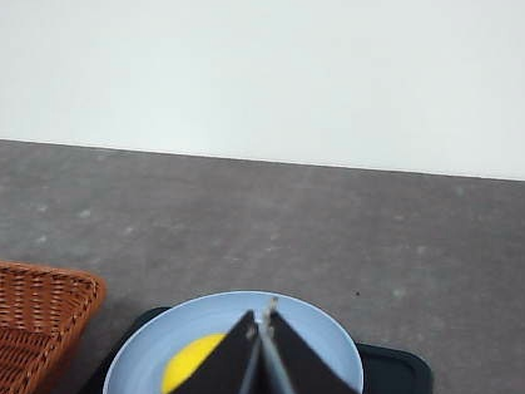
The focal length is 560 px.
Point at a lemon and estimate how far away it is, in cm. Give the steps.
Location: (188, 353)
Opposite edges: (162, 385), (213, 334)
Span in pixels = √((213 − 162)² + (385 − 334)²) = 72 px
True span ≈ 5.2 cm
Distance from the camera = focal length × true span / span in pixels = 560 × 5.2 / 72 = 40.4 cm
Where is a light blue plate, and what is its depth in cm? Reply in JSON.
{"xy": [132, 388], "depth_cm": 44.5}
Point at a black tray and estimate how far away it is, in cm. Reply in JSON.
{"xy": [396, 375], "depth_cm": 46.2}
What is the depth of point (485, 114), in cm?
72.7
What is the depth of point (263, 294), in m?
0.51
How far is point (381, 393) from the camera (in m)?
0.45
